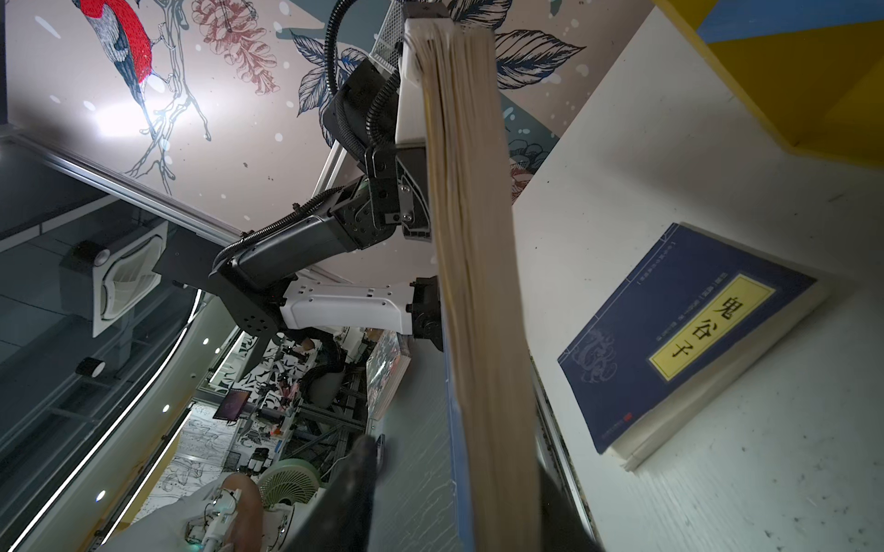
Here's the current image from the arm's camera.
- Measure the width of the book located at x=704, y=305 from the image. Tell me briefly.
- I'd put it at 13.0 centimetres.
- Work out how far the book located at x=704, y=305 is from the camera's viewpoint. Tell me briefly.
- Somewhere near 25.4 centimetres.
